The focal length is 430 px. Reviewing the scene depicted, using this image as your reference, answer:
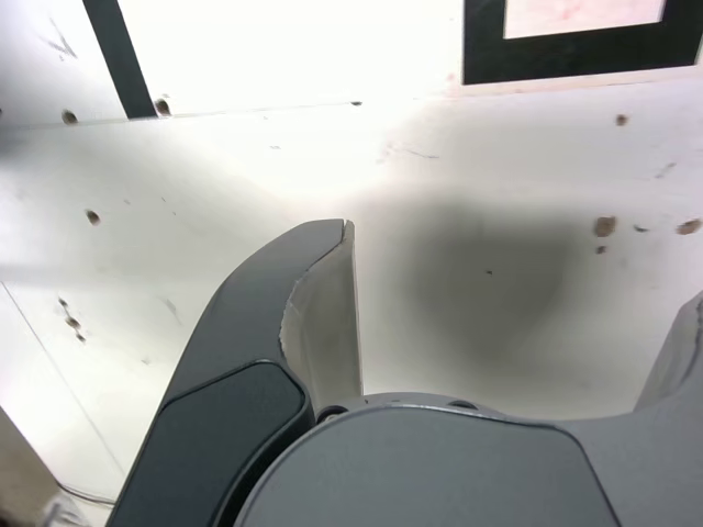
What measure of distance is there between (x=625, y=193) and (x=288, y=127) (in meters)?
0.18

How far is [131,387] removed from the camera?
1.278 ft

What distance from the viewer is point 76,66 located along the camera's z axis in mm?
237

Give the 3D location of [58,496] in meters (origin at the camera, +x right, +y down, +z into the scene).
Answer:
(-0.367, 0.296, 0.540)

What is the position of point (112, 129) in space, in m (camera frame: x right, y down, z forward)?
(-0.141, -0.081, 0.254)

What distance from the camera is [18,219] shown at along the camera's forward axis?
1.007 feet

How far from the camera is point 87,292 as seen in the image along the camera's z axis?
33.4cm

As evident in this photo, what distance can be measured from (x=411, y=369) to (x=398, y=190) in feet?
0.45

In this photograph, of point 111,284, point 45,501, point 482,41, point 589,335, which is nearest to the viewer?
point 482,41

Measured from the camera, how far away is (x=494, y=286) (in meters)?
0.26

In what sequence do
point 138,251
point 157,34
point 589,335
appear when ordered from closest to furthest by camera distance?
point 157,34, point 589,335, point 138,251

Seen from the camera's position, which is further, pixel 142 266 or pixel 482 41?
pixel 142 266

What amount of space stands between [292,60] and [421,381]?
228mm

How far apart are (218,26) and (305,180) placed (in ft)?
0.29

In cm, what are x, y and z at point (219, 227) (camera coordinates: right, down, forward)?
(-8.3, -2.3, 27.7)

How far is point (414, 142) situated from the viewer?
0.22m

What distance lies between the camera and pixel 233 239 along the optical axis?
0.28m

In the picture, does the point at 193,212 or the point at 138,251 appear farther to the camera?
the point at 138,251

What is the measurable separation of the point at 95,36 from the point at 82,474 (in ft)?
1.64

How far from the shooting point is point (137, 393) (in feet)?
1.29

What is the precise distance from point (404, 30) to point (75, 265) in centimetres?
28.4

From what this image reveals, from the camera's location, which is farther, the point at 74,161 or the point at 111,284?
the point at 111,284

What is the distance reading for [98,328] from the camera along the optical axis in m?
0.35
